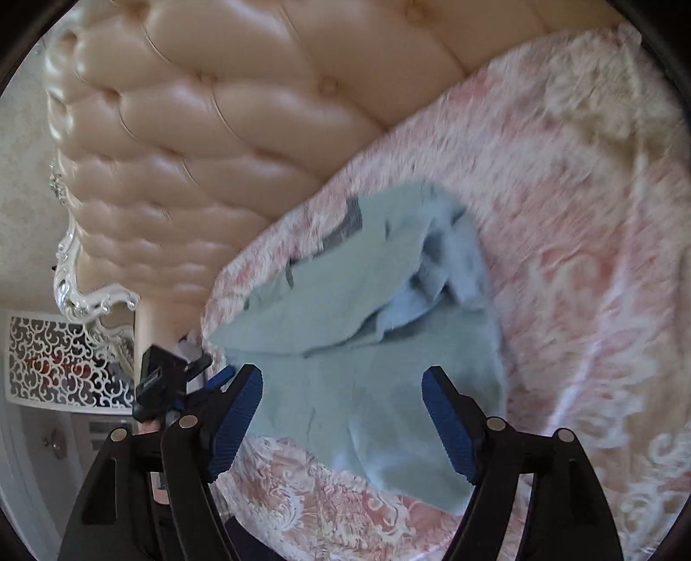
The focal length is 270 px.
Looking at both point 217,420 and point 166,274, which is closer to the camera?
point 217,420

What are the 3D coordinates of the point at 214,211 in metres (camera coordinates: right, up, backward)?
(-0.215, 0.146, -0.398)

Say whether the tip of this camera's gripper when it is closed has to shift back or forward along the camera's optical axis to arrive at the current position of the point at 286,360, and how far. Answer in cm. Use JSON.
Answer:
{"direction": "forward", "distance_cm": 14.1}

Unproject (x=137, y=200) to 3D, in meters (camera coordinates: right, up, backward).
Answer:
(-0.353, 0.169, -0.338)

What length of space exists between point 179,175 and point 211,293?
431 millimetres

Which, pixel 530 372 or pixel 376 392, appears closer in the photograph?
pixel 530 372

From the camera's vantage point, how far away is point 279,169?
326mm

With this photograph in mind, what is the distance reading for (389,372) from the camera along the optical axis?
173 millimetres

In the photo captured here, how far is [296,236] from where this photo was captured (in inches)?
13.88

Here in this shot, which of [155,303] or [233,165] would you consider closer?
[233,165]

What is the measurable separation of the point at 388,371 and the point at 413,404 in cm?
3.0

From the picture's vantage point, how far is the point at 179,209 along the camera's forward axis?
382 millimetres

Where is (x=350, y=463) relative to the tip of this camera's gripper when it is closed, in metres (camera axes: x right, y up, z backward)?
(0.006, -0.092, -0.047)

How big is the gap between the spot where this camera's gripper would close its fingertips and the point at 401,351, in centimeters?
5.6

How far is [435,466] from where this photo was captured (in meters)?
0.125

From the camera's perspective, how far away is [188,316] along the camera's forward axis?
0.746 m

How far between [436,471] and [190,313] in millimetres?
828

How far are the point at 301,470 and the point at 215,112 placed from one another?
40.8 cm

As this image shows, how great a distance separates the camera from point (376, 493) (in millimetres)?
156

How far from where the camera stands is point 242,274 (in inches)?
18.91

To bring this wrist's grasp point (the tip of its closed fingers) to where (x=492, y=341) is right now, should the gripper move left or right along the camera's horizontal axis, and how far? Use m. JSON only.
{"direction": "right", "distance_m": 0.080}

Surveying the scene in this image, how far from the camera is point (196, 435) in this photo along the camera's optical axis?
6.5cm

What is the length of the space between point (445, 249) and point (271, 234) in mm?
335

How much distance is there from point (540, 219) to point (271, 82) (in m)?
0.273

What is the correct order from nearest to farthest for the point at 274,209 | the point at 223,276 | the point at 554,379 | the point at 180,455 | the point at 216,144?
1. the point at 180,455
2. the point at 554,379
3. the point at 216,144
4. the point at 274,209
5. the point at 223,276

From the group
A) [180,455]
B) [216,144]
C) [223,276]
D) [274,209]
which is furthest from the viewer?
[223,276]

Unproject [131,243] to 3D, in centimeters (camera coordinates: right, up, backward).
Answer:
(-46.5, 12.1, -44.6)
